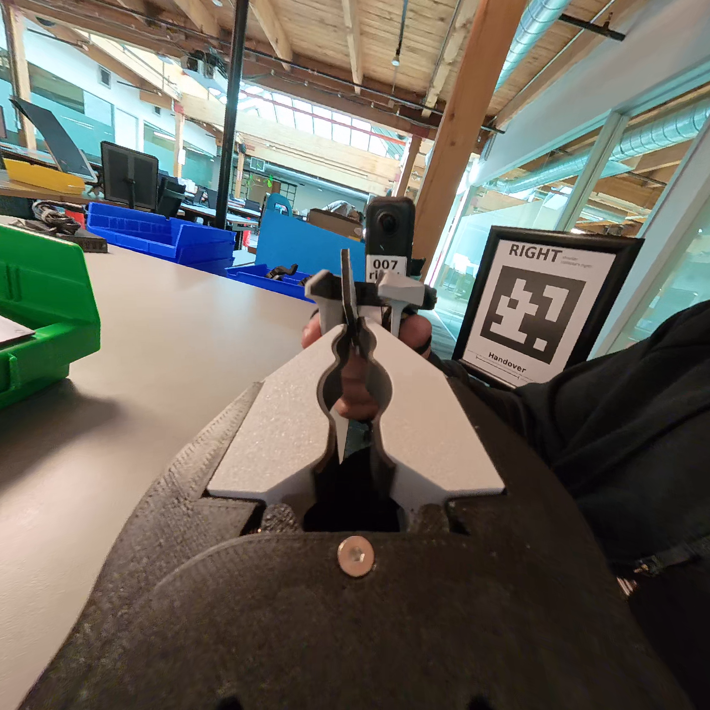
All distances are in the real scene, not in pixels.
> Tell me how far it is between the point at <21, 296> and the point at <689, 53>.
about 3.19 metres
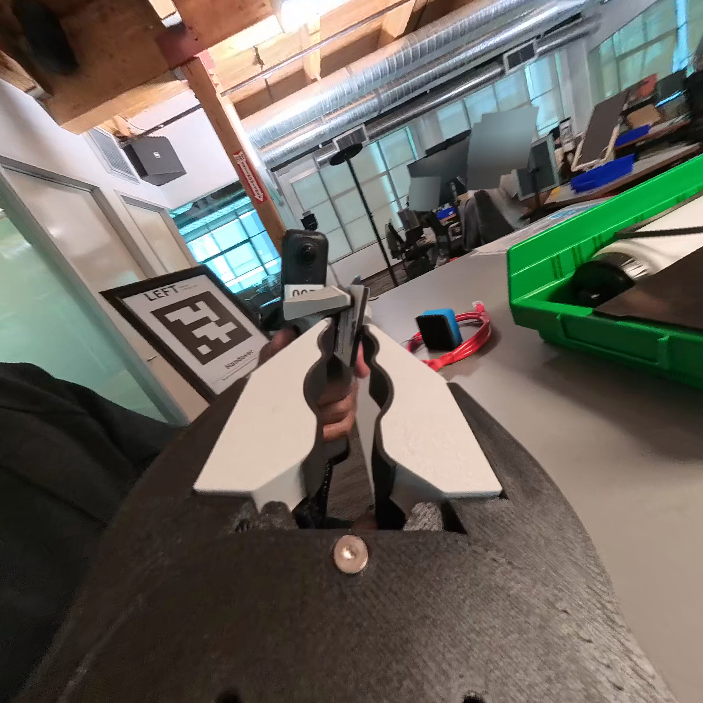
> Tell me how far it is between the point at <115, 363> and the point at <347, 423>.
about 2.55 metres
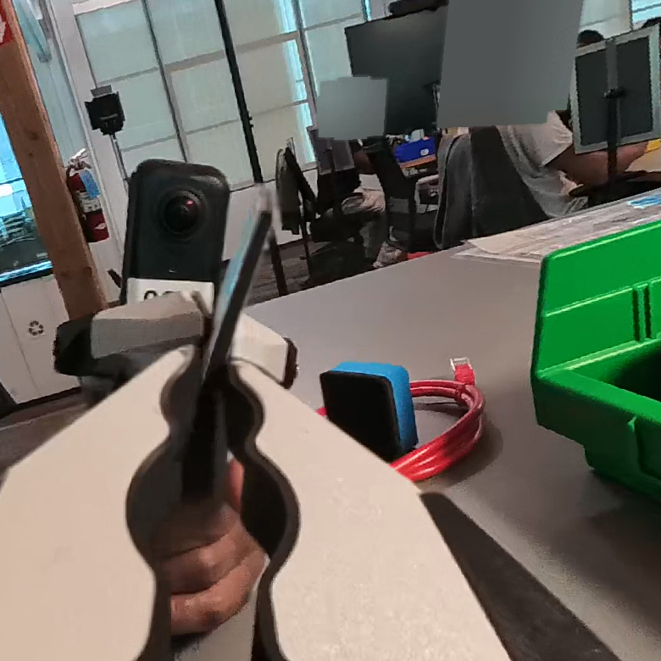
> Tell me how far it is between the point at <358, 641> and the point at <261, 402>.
about 0.05 metres
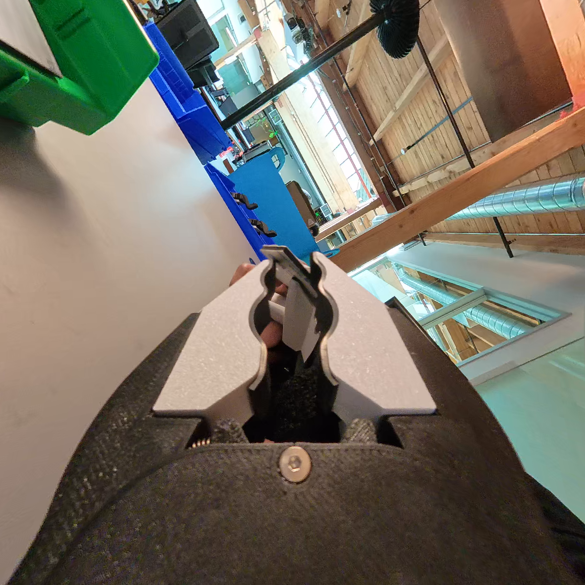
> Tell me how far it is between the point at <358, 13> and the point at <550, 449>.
about 5.68 metres
